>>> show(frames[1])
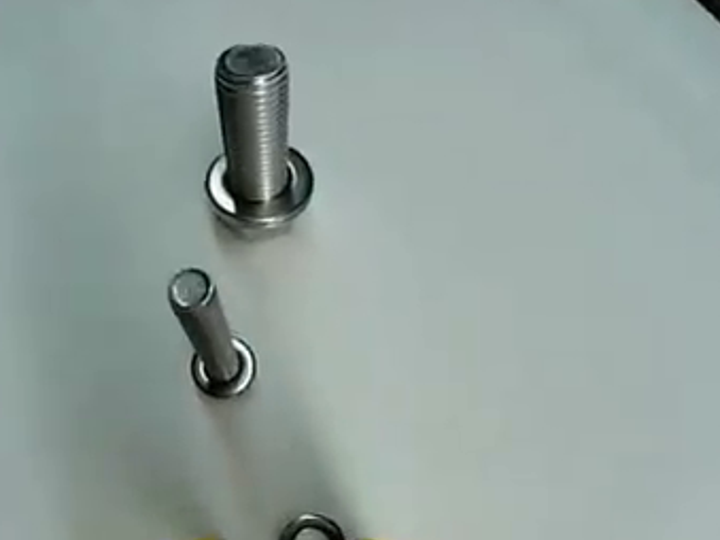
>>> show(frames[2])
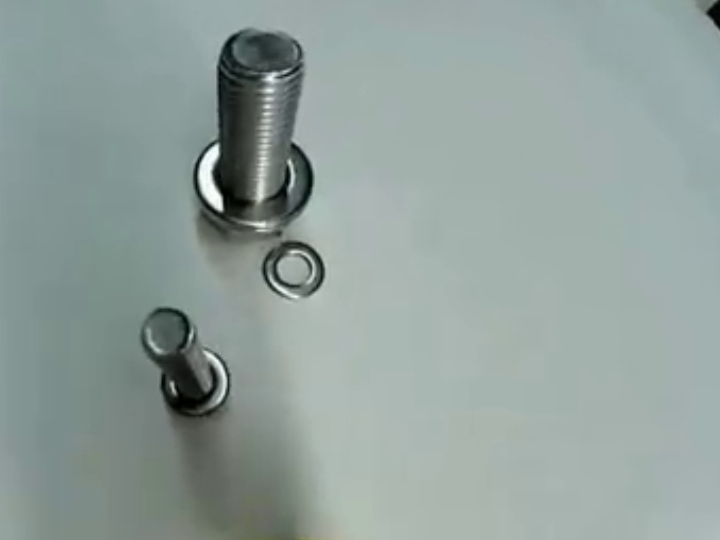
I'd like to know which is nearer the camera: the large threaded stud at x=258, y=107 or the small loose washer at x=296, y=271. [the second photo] the large threaded stud
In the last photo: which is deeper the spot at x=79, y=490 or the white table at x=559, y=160 the white table at x=559, y=160
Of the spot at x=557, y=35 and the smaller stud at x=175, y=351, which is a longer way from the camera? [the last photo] the spot at x=557, y=35
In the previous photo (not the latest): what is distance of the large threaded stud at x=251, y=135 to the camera 12.0 centimeters
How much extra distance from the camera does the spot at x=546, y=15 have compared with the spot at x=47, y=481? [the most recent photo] 18.3 centimeters
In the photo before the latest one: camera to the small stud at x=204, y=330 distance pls 8.8 centimeters
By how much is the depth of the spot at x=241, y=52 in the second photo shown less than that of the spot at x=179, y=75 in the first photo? 11.2 centimeters
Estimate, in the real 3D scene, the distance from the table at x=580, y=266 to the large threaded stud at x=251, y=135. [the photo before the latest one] 14.5 centimeters
